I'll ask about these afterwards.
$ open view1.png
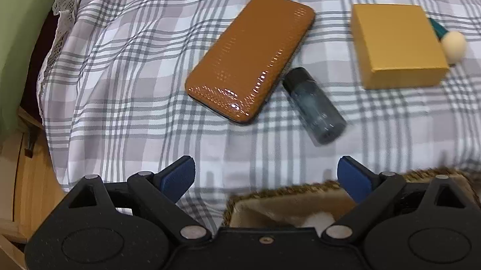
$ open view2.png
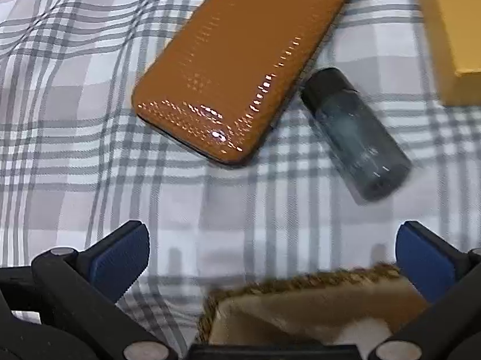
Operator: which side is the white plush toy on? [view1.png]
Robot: right
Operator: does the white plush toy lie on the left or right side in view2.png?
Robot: right
